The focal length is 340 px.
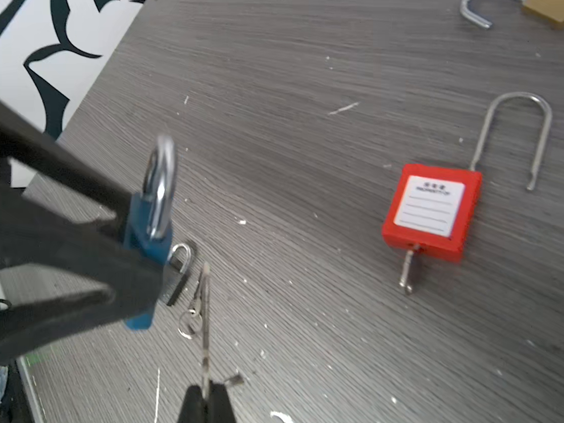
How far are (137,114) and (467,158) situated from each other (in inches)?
14.15

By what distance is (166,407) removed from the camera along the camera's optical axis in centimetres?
25.0

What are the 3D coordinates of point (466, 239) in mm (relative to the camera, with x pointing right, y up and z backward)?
(100, -15, -222)

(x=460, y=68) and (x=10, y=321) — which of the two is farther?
(x=460, y=68)

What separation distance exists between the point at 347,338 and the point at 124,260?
0.166m

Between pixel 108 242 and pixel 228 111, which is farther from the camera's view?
pixel 228 111

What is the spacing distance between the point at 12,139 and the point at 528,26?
30.3 cm

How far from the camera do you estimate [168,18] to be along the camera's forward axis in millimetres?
469

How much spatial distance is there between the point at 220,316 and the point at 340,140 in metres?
0.158

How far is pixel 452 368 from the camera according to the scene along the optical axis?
20.1 centimetres

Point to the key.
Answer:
[205, 331]

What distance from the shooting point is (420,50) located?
0.922 feet

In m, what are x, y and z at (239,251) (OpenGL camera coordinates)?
(-0.037, -0.031, -0.277)

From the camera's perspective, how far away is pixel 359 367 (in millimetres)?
216

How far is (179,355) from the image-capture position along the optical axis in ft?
0.861

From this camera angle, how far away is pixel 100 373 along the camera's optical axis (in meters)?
0.286

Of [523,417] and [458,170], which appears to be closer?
[523,417]

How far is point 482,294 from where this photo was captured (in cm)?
20.9
